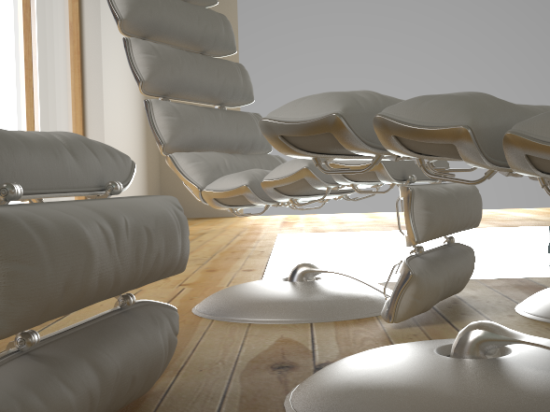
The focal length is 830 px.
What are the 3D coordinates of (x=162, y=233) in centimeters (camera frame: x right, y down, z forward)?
(-15, 4, 113)

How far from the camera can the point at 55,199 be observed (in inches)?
192

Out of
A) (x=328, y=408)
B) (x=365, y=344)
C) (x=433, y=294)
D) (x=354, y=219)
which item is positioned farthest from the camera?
(x=354, y=219)

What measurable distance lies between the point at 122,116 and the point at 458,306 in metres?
4.42

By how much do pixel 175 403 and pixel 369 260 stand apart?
6.70 feet

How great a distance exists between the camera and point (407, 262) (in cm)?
174

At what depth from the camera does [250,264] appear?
10.4 feet

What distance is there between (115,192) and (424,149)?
1.50ft

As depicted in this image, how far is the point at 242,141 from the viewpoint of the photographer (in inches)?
89.0

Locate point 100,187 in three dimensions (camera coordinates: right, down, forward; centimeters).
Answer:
(-24, -3, 118)

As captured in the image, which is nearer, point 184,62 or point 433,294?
point 433,294

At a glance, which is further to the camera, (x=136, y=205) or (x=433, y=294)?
(x=433, y=294)

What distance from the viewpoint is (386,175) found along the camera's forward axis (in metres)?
1.74

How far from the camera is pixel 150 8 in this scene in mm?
2068

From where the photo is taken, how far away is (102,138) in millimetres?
5461

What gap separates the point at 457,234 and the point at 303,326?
275cm

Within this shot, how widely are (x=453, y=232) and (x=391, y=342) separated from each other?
1.42 ft

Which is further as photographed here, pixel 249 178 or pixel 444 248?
pixel 444 248

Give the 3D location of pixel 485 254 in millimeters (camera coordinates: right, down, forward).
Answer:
(842, 195, 3265)

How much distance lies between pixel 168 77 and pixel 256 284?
56 cm

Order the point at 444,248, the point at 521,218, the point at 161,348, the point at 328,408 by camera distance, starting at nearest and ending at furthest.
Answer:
1. the point at 328,408
2. the point at 161,348
3. the point at 444,248
4. the point at 521,218

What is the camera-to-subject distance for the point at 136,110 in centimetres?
657

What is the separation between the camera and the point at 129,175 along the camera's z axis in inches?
50.9
